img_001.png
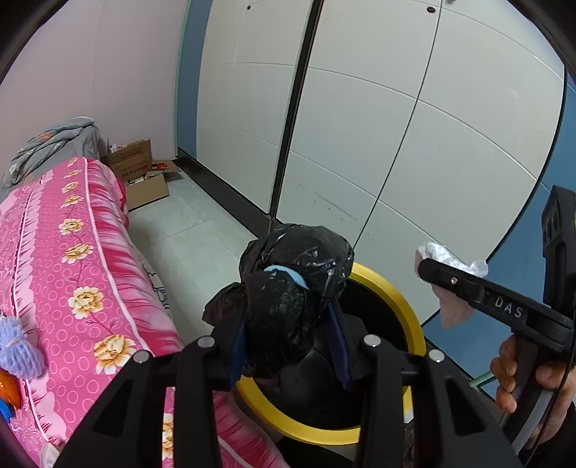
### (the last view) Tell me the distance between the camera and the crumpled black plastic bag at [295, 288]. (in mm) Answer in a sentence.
Along the camera's viewing axis, the crumpled black plastic bag at [295, 288] is 100 millimetres out.

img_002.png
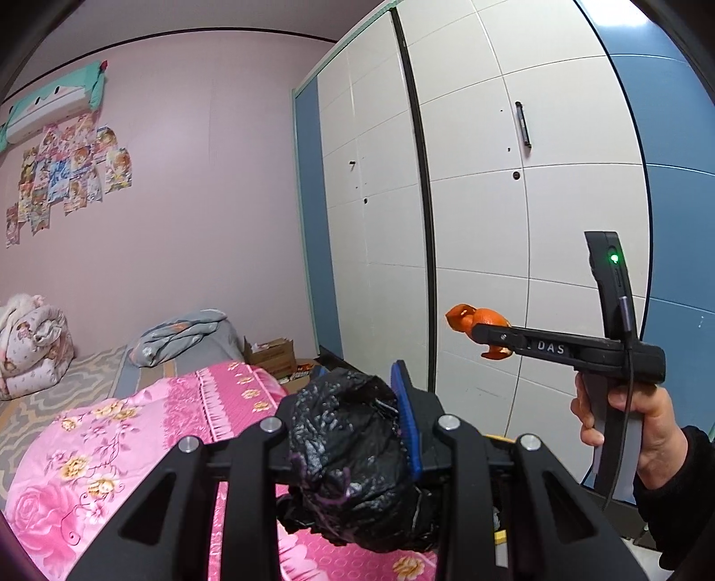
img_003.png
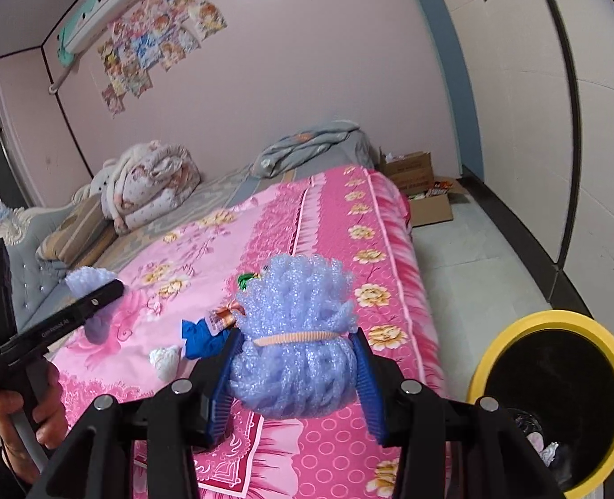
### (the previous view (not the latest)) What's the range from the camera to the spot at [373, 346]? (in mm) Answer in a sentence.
The distance from the camera to the spot at [373, 346] is 1423 millimetres.

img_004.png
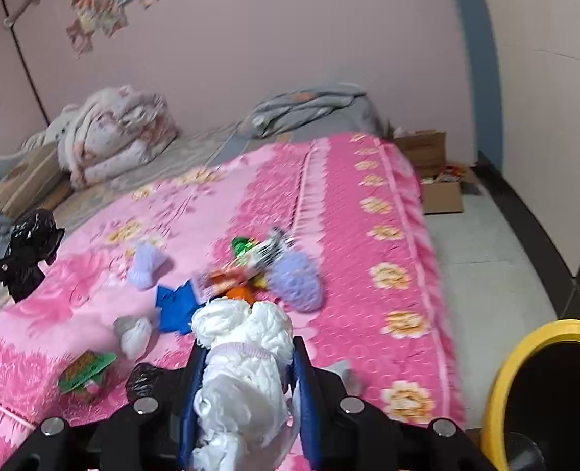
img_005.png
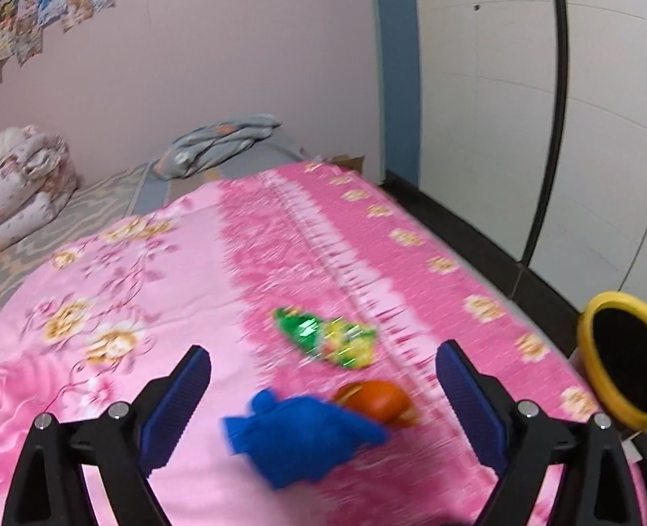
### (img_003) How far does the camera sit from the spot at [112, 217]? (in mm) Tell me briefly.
The spot at [112, 217] is at a depth of 1536 millimetres.

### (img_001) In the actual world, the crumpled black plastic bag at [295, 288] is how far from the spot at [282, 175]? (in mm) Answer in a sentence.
From the crumpled black plastic bag at [295, 288] to the spot at [282, 175] it is 784 millimetres.

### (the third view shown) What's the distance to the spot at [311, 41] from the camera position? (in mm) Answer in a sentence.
The spot at [311, 41] appears at a camera distance of 1304 millimetres.

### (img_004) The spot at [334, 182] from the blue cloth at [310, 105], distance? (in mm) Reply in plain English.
Straight-line distance, the spot at [334, 182] to the blue cloth at [310, 105]: 809 millimetres.

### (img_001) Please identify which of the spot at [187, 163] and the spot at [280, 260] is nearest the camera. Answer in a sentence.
Depth-wise, of the spot at [187, 163] and the spot at [280, 260], the nearer is the spot at [280, 260].

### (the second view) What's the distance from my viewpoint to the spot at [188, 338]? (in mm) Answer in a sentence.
The spot at [188, 338] has a depth from the camera of 1180 millimetres.

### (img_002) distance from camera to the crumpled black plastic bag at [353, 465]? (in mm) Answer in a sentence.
The crumpled black plastic bag at [353, 465] has a depth from the camera of 72 millimetres.

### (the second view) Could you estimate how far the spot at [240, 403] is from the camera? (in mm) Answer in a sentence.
The spot at [240, 403] has a depth from the camera of 642 millimetres.

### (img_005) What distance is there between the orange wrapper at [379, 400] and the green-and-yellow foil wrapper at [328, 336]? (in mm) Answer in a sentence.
A string stretched from the orange wrapper at [379, 400] to the green-and-yellow foil wrapper at [328, 336] would measure 77 millimetres.

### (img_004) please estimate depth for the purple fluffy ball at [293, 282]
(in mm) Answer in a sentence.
As far as I can tell, the purple fluffy ball at [293, 282] is 327 millimetres from the camera.

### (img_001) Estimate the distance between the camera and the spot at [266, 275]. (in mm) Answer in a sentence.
From where the picture was taken, the spot at [266, 275] is about 102 millimetres away.

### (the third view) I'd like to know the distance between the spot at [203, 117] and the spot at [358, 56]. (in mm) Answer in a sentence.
The direct distance between the spot at [203, 117] and the spot at [358, 56] works out to 1106 millimetres.

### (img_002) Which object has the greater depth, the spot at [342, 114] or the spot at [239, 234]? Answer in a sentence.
Between the spot at [342, 114] and the spot at [239, 234], the object deeper in the scene is the spot at [239, 234].

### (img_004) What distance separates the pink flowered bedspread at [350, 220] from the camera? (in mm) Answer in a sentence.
The camera is separated from the pink flowered bedspread at [350, 220] by 493 millimetres.

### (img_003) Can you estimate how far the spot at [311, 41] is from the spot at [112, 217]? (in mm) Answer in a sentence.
Taking depth into account, the spot at [112, 217] and the spot at [311, 41] are 1729 millimetres apart.

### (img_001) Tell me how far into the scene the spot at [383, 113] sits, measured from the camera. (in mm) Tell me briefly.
The spot at [383, 113] sits 468 millimetres from the camera.

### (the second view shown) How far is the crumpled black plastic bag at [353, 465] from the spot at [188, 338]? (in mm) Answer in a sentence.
From the crumpled black plastic bag at [353, 465] to the spot at [188, 338] it is 1400 millimetres.

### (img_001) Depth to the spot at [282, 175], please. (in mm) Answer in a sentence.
The distance between the lens and the spot at [282, 175] is 828 millimetres.

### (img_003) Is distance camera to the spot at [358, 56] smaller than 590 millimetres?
No.

